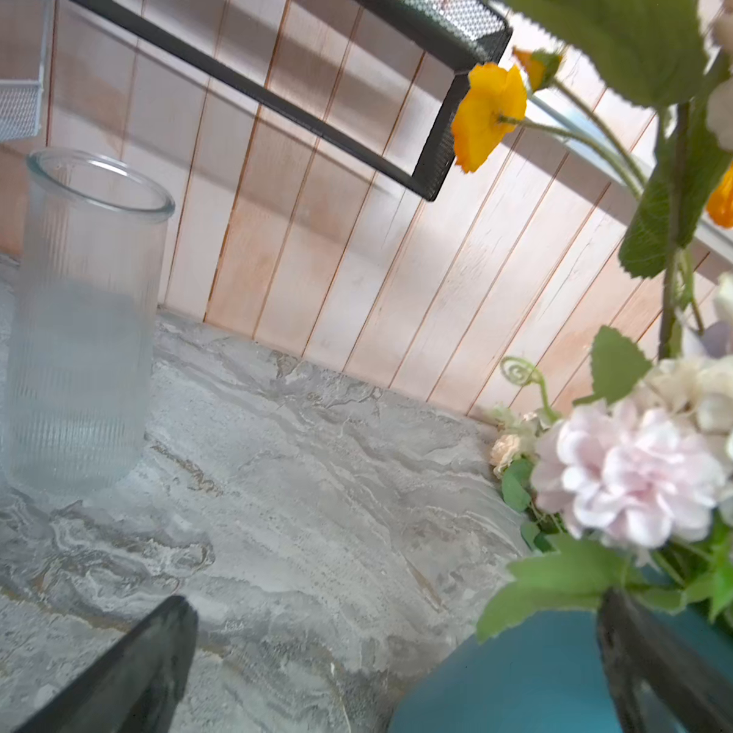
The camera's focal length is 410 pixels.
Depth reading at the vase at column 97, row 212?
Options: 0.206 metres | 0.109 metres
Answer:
0.206 metres
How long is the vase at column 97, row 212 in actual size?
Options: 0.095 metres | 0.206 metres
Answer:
0.206 metres
